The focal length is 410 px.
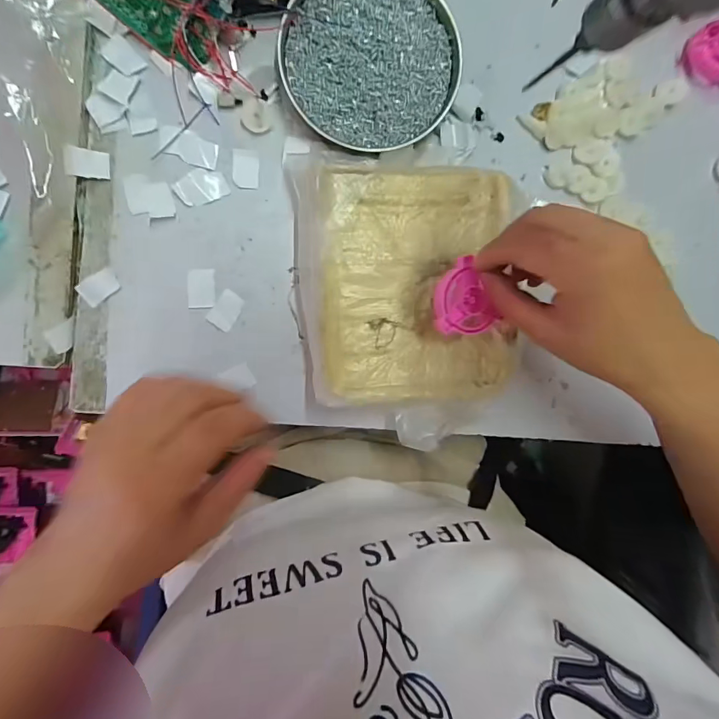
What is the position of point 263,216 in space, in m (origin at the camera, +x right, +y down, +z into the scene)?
(-0.077, -0.115, 0.317)

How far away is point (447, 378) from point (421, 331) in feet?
0.136

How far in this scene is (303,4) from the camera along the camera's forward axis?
0.282 meters

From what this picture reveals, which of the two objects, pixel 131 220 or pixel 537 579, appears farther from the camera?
pixel 131 220

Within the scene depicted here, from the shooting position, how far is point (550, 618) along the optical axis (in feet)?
0.705

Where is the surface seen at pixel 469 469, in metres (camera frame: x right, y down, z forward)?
(0.113, 0.111, 0.446)

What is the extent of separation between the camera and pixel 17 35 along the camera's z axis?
254 millimetres

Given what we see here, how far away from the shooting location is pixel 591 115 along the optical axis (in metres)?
0.337

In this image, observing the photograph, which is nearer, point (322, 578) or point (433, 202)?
point (322, 578)

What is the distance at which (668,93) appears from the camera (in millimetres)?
347

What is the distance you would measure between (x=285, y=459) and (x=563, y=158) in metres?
0.353

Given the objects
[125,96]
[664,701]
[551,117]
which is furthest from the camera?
[551,117]

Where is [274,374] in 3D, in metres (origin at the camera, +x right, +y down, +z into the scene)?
(-0.069, 0.010, 0.334)

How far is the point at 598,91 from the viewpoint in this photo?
33.4cm

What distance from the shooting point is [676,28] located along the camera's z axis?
1.129 ft

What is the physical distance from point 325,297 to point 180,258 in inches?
4.65

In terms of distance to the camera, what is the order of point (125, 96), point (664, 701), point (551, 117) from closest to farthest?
point (664, 701), point (125, 96), point (551, 117)

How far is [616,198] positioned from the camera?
0.353 m

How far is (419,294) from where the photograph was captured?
12.78 inches

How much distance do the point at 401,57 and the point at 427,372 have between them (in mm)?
241

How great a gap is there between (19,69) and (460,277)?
342 millimetres

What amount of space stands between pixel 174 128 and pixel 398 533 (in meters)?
0.326

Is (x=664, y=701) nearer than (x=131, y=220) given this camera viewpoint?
Yes
